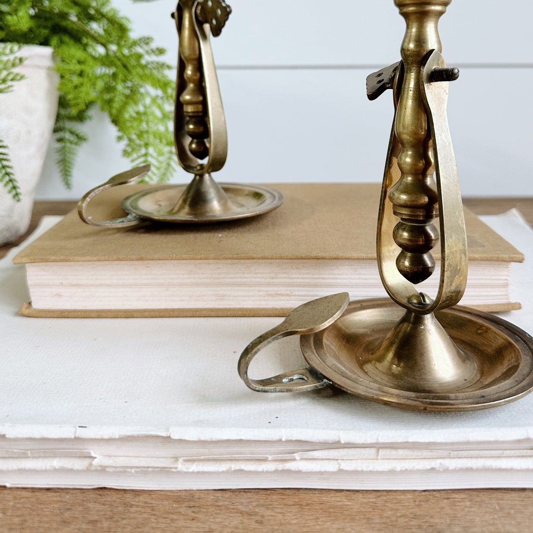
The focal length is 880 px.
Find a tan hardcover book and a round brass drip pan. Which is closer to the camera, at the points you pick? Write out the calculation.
Tan hardcover book: pixel (236, 258), depth ≈ 40.6 cm
Round brass drip pan: pixel (467, 330), depth ≈ 36.3 cm
Comparison: 36.3 < 40.6
Closer to the camera: round brass drip pan
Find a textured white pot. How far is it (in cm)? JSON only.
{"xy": [23, 149], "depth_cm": 52.5}
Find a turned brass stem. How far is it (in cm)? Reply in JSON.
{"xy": [419, 40], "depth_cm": 32.0}
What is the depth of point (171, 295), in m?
0.419
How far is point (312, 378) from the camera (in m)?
0.330
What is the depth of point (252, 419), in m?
0.317
